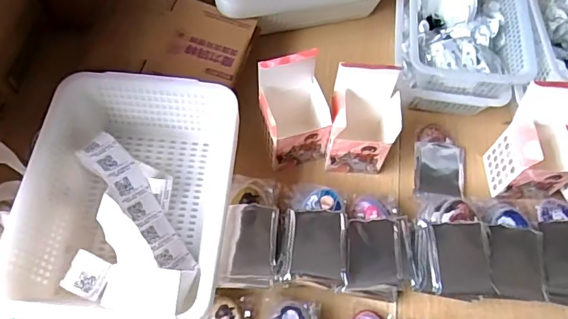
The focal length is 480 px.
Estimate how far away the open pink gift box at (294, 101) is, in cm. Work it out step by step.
Edges: (283, 56), (305, 162)
Real size ≈ 17.2 cm
Size in pixels = √((305 - 283)² + (162 - 56)²) = 108 px
Distance from the camera = focal length · real size / size in pixels = 480 · 17.2 / 108 = 76.4 cm
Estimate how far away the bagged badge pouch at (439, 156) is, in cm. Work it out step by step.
Edges: (437, 124), (437, 194)
Real size ≈ 12.1 cm
Size in pixels = 194 - 124 = 70 px
Distance from the camera = focal length · real size / size in pixels = 480 · 12.1 / 70 = 83.0 cm
